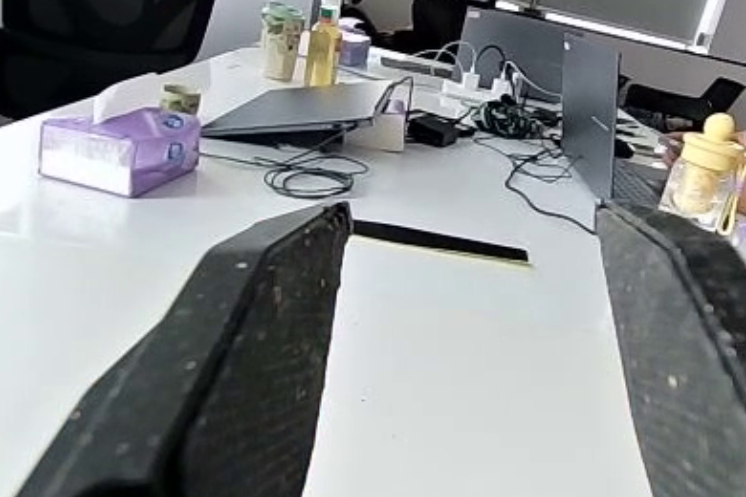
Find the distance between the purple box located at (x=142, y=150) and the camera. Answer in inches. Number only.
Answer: 22.0
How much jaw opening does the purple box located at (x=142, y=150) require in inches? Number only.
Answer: 3.0
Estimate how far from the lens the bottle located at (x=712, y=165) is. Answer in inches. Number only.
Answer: 27.5
